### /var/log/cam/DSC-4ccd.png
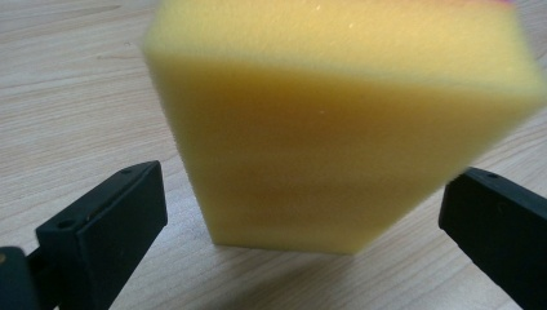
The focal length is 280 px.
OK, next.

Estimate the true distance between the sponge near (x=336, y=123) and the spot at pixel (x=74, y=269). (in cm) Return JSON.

{"estimate_cm": 6.1}

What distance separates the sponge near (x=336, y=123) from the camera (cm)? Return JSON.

{"estimate_cm": 5.4}

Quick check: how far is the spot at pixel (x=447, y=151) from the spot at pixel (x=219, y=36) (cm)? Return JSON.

{"estimate_cm": 5.1}

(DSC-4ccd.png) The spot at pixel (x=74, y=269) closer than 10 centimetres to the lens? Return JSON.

{"estimate": true}

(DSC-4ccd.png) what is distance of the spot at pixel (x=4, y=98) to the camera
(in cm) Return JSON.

{"estimate_cm": 16.8}

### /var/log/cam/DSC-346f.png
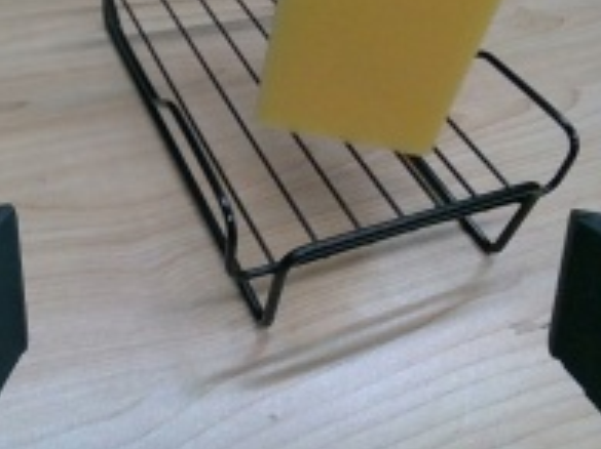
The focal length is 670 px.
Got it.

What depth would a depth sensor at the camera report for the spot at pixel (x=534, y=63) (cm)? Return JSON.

{"estimate_cm": 39.2}

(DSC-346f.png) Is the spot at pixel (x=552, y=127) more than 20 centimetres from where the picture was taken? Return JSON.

{"estimate": true}

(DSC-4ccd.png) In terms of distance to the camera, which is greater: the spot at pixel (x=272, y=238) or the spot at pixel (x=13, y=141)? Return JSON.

{"estimate": "spot at pixel (x=13, y=141)"}

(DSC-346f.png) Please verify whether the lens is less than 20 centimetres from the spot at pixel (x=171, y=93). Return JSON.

{"estimate": false}

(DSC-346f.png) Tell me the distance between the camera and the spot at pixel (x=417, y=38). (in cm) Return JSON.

{"estimate_cm": 22.5}

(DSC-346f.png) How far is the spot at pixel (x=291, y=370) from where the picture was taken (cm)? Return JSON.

{"estimate_cm": 23.4}

